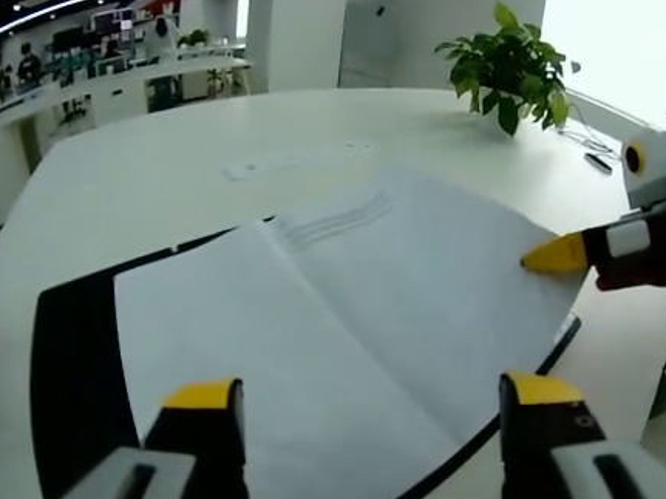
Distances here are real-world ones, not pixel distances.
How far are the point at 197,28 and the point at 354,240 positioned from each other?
25.412 feet

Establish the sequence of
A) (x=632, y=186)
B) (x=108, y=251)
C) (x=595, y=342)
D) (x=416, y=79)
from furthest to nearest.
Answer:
(x=416, y=79), (x=108, y=251), (x=595, y=342), (x=632, y=186)

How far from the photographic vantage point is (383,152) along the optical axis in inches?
22.93

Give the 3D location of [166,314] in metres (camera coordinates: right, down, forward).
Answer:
(-0.148, 0.058, 0.257)

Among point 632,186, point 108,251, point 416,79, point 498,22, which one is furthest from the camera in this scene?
point 416,79

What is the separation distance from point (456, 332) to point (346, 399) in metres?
0.103

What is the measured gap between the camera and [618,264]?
170 mm

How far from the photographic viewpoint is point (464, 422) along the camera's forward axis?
0.602 ft

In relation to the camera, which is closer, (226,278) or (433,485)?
(433,485)

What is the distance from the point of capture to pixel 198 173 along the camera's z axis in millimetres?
483

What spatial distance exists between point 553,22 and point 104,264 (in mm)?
2796

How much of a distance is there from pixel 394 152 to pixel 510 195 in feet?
0.763

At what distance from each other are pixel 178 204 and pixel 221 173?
0.104 metres

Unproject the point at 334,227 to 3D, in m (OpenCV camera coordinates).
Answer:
(0.002, -0.024, 0.357)

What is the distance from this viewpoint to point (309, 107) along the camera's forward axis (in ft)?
2.823

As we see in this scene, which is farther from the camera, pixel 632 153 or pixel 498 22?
pixel 498 22

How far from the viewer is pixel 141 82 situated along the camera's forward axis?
66.33 inches

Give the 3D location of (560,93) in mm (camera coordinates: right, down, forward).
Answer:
(608, -424, 651)

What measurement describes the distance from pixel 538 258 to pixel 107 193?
1.867 ft

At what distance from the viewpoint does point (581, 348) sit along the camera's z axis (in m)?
0.232

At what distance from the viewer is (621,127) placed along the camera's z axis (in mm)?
1433

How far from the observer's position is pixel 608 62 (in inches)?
53.52

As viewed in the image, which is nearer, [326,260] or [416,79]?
[326,260]
